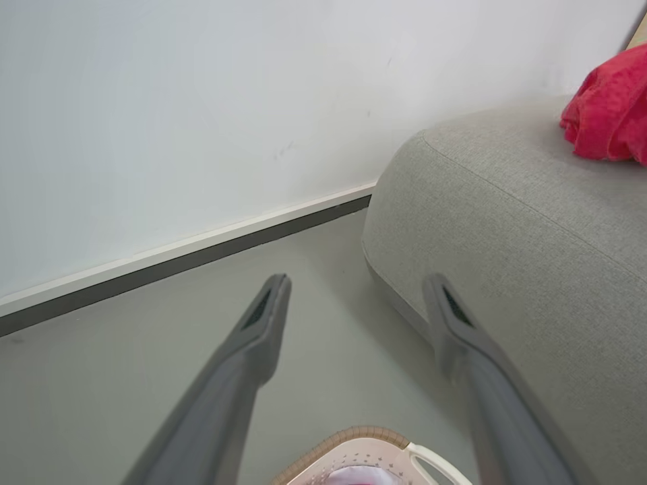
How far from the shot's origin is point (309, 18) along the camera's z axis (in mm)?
507

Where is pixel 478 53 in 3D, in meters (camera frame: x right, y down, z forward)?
(0.369, -0.449, 0.763)

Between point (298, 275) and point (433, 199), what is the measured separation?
34.5 centimetres

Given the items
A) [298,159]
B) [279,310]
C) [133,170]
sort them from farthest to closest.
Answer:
[298,159] > [133,170] > [279,310]

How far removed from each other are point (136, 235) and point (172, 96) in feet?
0.75

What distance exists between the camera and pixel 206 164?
0.55 metres

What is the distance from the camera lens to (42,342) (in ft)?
1.69

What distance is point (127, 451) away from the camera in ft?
1.36

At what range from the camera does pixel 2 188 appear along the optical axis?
420 mm

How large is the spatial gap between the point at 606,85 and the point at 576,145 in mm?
67

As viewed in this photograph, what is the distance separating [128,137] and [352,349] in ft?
1.52

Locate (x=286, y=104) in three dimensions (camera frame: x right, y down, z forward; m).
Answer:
(-0.060, -0.233, 0.573)

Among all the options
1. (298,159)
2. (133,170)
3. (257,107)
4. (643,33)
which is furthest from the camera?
(643,33)

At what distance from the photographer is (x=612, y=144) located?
338 millimetres

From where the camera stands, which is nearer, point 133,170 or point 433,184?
point 433,184

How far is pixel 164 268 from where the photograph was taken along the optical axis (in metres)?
0.62

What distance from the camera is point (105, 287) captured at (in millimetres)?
573

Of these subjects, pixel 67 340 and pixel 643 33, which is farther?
pixel 643 33

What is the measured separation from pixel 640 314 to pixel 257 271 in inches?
23.01

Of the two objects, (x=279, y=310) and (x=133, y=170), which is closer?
(x=279, y=310)

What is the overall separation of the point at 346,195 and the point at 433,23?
1.268 feet

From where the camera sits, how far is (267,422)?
458 millimetres

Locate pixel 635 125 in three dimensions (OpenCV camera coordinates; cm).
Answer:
(32.9, -12.5, 31.7)
